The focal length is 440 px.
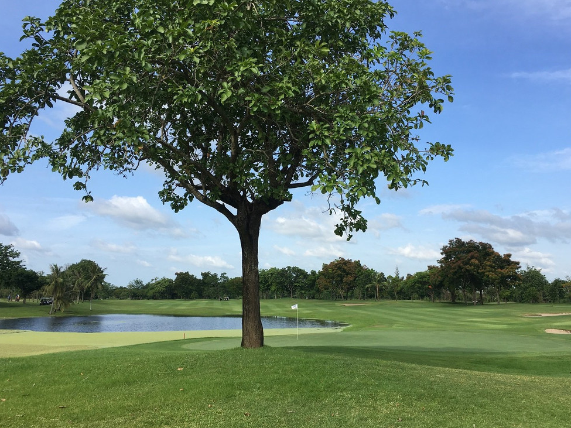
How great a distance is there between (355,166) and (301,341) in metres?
14.3

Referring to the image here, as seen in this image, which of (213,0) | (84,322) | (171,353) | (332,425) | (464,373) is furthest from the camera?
(84,322)

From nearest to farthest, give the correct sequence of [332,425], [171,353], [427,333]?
1. [332,425]
2. [171,353]
3. [427,333]

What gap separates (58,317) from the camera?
5983 cm

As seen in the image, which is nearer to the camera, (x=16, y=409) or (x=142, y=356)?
(x=16, y=409)

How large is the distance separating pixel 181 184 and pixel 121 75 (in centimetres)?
432

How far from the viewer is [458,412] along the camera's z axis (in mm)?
7044

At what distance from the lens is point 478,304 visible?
2734 inches

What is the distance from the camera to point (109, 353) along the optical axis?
13601 millimetres

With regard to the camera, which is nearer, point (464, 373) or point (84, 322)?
point (464, 373)

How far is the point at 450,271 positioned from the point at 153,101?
61361 mm

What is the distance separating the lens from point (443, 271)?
65.7 m

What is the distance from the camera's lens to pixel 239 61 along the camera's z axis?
30.0 ft

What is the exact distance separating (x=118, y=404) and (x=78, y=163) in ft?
24.4

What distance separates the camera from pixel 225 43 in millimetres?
9379

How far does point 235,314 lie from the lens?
62.6m

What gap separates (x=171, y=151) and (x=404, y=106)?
623 cm

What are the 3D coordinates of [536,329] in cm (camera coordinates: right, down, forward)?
(1660, 768, 2870)

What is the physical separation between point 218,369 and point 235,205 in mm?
4888

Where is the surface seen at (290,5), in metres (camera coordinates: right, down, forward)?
(0.13, -5.06, 10.79)

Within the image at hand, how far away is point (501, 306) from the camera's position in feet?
186

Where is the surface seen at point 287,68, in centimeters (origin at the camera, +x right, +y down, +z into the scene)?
(6, -340, 1033)
